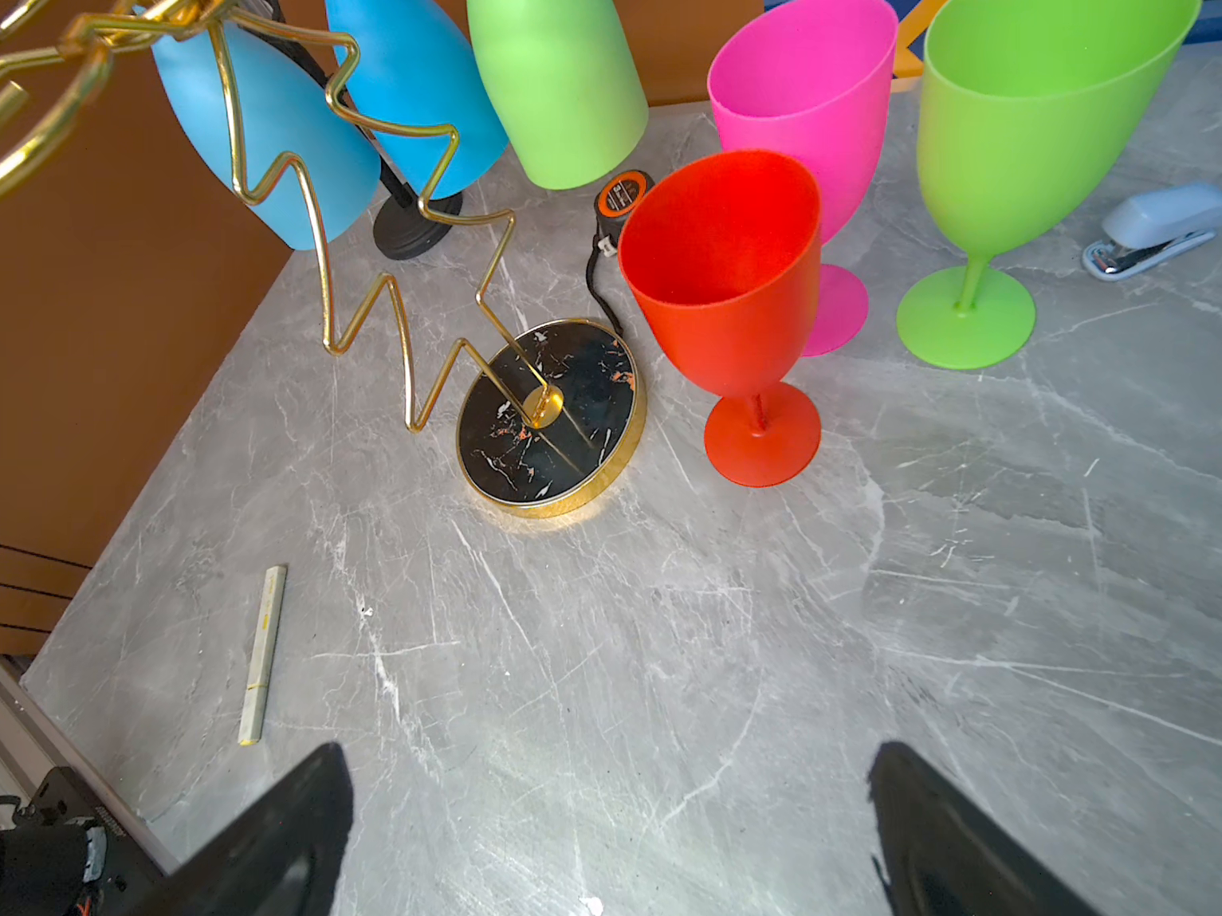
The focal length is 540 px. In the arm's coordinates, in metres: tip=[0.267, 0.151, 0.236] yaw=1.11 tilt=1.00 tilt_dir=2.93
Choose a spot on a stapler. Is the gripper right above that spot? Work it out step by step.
Stapler: pixel (1157, 224)
Spot straight below the gripper: (769, 777)
Offset right in the picture ~ 0.240 m
Offset up in the picture ~ 0.244 m
Picture right, in the arm's axes = (cos(yaw), sin(yaw)) = (cos(1.11), sin(1.11)) = (0.445, 0.896)
Picture up, in the arm's axes = (-sin(yaw), cos(yaw)) = (-0.896, 0.445)
Move = offset right * picture right + offset up * picture up = 0.240 * (0.445, 0.896) + 0.244 * (-0.896, 0.445) = (-0.112, 0.324) m
Goal = tip + move = (0.267, 0.151) + (-0.112, 0.324) = (0.155, 0.475) m
Length of the move = sqrt((-0.112)**2 + 0.324**2) = 0.343 m
Lined up (within 0.02 m)? 0.343 >= 0.02, so no
